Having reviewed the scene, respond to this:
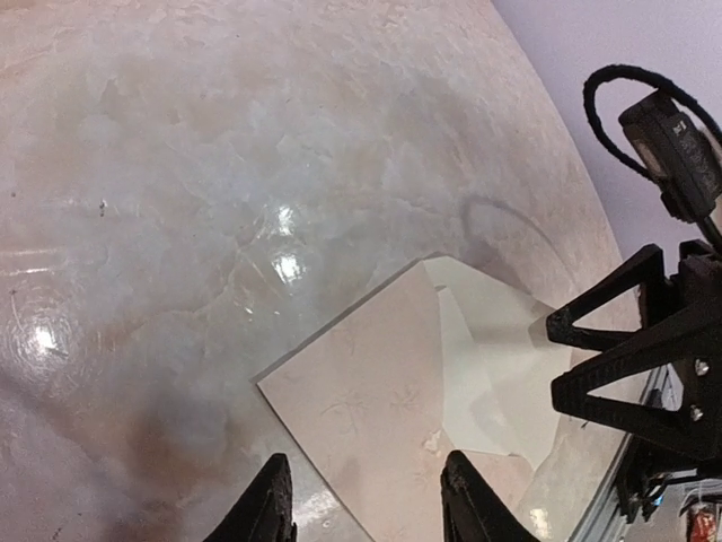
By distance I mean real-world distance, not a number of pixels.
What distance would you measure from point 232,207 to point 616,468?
15.92 inches

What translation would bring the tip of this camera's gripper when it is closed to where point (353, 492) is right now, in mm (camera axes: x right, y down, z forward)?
(-5, 43, 57)

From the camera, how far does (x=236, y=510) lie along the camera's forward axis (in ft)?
0.22

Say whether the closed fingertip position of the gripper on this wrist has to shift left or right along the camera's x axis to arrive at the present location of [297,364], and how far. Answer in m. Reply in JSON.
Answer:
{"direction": "left", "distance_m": 0.027}

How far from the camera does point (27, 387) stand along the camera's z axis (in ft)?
0.31

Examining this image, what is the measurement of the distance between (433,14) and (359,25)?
0.14 m

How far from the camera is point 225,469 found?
0.13 metres

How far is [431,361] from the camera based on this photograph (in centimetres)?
19.9

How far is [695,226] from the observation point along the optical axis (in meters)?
0.42

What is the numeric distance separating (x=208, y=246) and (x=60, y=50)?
122 millimetres

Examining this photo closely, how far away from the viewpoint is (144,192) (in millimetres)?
138

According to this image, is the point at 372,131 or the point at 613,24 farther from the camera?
the point at 613,24

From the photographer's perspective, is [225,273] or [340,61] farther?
[340,61]

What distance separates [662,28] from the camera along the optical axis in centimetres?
38.0

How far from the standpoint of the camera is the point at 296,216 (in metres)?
0.18

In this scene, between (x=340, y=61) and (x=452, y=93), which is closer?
(x=340, y=61)

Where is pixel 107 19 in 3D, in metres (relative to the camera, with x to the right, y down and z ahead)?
(-0.127, -0.126, 0.143)

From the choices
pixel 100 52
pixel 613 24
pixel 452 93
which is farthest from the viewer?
pixel 613 24

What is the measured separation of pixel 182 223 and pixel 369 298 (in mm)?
91

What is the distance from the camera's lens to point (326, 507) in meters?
0.14

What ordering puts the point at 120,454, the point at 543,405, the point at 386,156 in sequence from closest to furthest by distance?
the point at 120,454 < the point at 386,156 < the point at 543,405

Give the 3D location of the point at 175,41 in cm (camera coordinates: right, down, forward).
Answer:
(-9.5, -11.7, 16.4)

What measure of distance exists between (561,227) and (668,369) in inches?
15.20

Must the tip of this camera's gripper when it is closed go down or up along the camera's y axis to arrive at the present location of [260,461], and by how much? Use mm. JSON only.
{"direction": "down", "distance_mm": 20}

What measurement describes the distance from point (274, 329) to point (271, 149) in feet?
0.28

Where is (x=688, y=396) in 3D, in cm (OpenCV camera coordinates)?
(13.6, 5.2, 12.1)

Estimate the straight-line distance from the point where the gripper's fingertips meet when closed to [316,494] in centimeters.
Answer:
6.4
